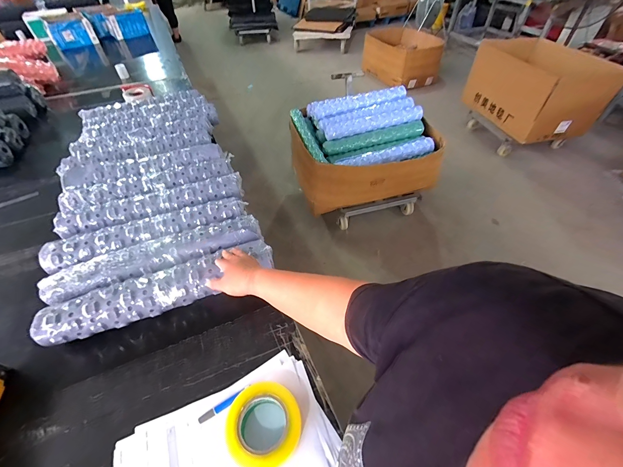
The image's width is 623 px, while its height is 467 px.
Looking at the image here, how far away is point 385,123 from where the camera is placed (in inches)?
62.72

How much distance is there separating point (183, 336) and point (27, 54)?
198.6 cm

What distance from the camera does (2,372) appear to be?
55.4 cm

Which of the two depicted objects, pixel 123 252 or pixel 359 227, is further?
pixel 359 227

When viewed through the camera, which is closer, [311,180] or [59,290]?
[59,290]

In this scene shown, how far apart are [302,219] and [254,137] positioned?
976 millimetres

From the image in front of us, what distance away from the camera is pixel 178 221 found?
733mm

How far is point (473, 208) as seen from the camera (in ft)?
6.214

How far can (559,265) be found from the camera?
1.715 m

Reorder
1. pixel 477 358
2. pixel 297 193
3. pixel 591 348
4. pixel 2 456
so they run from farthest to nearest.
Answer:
pixel 297 193 > pixel 2 456 > pixel 477 358 > pixel 591 348

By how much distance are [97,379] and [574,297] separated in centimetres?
75.0

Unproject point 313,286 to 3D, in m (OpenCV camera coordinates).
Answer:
(0.004, 0.086, 0.460)

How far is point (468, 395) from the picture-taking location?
0.185 m

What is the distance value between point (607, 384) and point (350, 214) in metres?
1.729

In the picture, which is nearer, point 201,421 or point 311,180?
point 201,421

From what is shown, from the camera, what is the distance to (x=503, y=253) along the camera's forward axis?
5.851ft

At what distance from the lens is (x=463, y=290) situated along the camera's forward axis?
0.707ft

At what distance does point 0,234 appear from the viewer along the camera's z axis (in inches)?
31.68

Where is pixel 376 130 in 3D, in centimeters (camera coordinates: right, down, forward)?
(36.4, -57.8, 159.4)

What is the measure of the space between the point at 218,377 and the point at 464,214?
1829 millimetres

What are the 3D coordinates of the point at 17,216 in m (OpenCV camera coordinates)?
(-0.875, -0.050, 0.848)

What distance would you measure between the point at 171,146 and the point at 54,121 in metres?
0.854

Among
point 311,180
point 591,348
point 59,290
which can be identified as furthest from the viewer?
point 311,180
